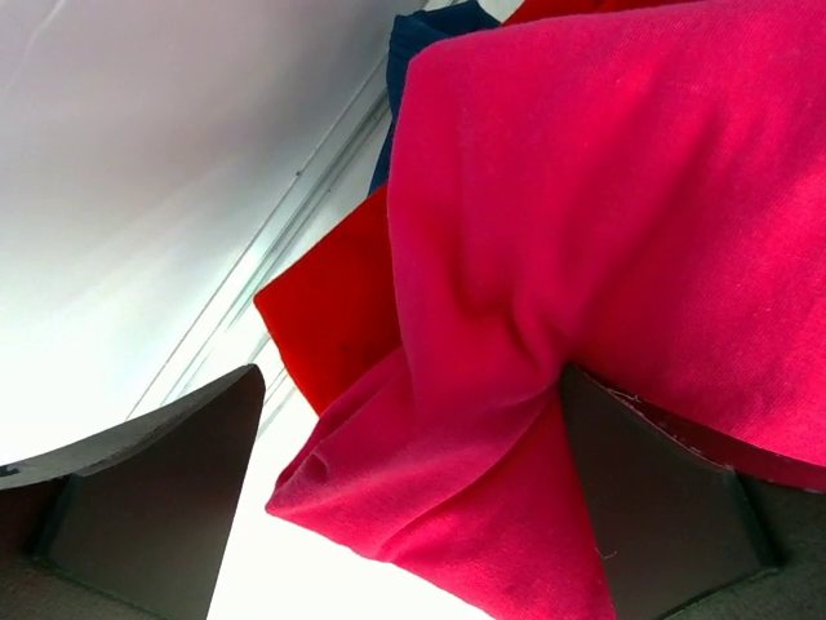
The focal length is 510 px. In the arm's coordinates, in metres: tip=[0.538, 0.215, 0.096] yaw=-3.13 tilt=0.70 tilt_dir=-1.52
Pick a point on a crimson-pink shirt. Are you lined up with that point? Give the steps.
Crimson-pink shirt: at (594, 194)
Where the gripper would land if lowered vertically: (400, 378)
Offset right in the picture ≈ 0.049 m
Offset up in the picture ≈ 0.051 m
Picture right, in the arm's axes = (cos(yaw), sin(yaw)) = (cos(-3.13), sin(-3.13)) = (-1.000, -0.012)
Picture up, in the arm's axes = (-sin(yaw), cos(yaw)) = (0.012, -1.000)
Move = offset right · picture right + offset up · picture up = 0.049 · (-1.000, -0.012) + 0.051 · (0.012, -1.000) = (-0.048, -0.052) m
New position = tip + move = (0.538, 0.215) + (-0.048, -0.052) = (0.490, 0.163) m
Distance to move = √((-0.048)² + (-0.052)²) = 0.071 m
Lined up (within 0.02 m)? 0.071 ≥ 0.02, so no
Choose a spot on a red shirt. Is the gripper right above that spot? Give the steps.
Red shirt: at (329, 317)
Where the gripper would land if lowered vertically: (400, 378)
Offset right in the picture ≈ -0.025 m
Offset up in the picture ≈ 0.013 m
Picture right, in the arm's axes = (cos(yaw), sin(yaw)) = (cos(-3.13), sin(-3.13)) = (-1.000, -0.012)
Picture up, in the arm's axes = (-sin(yaw), cos(yaw)) = (0.012, -1.000)
Move = offset right · picture right + offset up · picture up = -0.025 · (-1.000, -0.012) + 0.013 · (0.012, -1.000) = (0.025, -0.013) m
New position = tip + move = (0.538, 0.215) + (0.025, -0.013) = (0.563, 0.202) m
Distance to move = √(0.025² + (-0.013)²) = 0.028 m
Lined up (within 0.02 m)? 0.028 ≥ 0.02, so no
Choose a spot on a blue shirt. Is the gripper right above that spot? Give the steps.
Blue shirt: at (404, 38)
Where the gripper would land if lowered vertically: (400, 378)
Offset right in the picture ≈ -0.001 m
Offset up in the picture ≈ 0.111 m
Picture right, in the arm's axes = (cos(yaw), sin(yaw)) = (cos(-3.13), sin(-3.13)) = (-1.000, -0.012)
Picture up, in the arm's axes = (-sin(yaw), cos(yaw)) = (0.012, -1.000)
Move = offset right · picture right + offset up · picture up = -0.001 · (-1.000, -0.012) + 0.111 · (0.012, -1.000) = (0.002, -0.111) m
New position = tip + move = (0.538, 0.215) + (0.002, -0.111) = (0.540, 0.104) m
Distance to move = √(0.002² + (-0.111)²) = 0.111 m
Lined up (within 0.02 m)? 0.111 ≥ 0.02, so no
